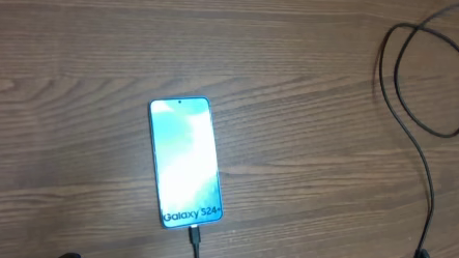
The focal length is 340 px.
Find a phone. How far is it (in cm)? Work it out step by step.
Location: (180, 115)
Edges: (178, 99), (193, 223)
Size in pixels = √((193 - 178)² + (223 - 99)²) = 125 px
Actual size ≈ 15.4 cm
Depth = focal length · actual size / size in pixels = 340 · 15.4 / 125 = 41.9 cm
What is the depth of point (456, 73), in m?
0.59
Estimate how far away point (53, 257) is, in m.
0.36
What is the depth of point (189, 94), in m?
0.43
